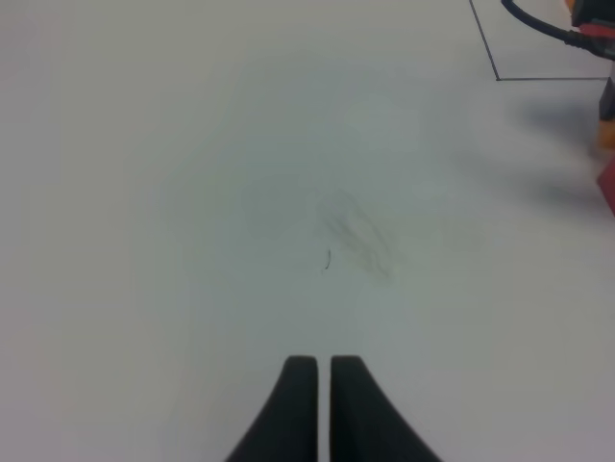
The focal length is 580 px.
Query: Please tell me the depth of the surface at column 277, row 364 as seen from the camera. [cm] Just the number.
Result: 33.9
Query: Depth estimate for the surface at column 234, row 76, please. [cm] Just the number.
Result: 47.5
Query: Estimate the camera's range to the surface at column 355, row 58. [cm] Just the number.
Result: 48.9
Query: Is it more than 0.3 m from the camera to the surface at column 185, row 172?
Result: yes
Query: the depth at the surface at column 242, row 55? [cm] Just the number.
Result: 48.9
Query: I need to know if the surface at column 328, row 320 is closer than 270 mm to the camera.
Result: no
